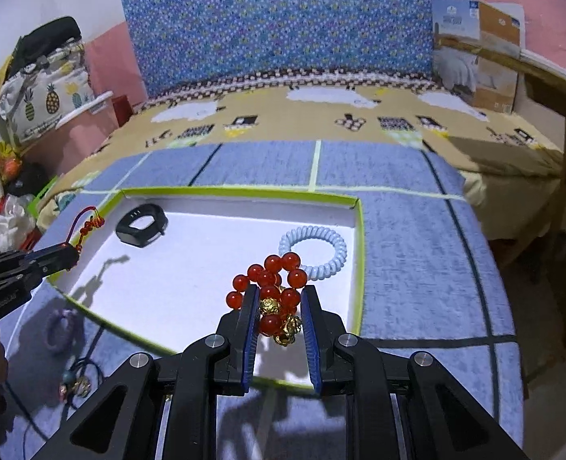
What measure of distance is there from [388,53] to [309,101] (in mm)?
724

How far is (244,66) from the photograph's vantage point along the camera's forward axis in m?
1.123

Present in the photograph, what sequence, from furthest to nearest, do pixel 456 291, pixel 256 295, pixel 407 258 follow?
1. pixel 407 258
2. pixel 456 291
3. pixel 256 295

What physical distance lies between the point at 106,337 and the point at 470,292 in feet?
0.995

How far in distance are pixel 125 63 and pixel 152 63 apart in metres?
0.199

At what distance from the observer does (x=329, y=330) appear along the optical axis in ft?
0.266

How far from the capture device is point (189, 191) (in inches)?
9.64

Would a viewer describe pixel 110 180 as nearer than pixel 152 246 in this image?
No

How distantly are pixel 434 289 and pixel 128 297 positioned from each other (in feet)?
0.843

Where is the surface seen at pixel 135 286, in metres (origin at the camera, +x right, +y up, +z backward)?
(-0.134, -0.052, -0.194)

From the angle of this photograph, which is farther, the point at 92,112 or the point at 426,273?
the point at 92,112

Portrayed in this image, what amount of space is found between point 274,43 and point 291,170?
1148 millimetres

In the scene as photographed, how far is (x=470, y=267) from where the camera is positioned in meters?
0.171

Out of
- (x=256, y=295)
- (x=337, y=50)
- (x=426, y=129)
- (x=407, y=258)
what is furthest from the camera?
(x=337, y=50)

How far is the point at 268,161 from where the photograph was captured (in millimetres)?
322

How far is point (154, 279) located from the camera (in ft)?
0.654

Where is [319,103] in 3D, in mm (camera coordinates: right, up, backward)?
(122, 414, -739)

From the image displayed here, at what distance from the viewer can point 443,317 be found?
0.483 ft

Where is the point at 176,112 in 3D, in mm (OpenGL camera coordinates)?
(-425, 474, -861)

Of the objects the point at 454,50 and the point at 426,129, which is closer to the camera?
the point at 426,129

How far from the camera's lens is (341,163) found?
0.990 feet

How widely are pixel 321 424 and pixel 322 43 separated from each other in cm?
140.4

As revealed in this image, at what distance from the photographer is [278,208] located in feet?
0.754
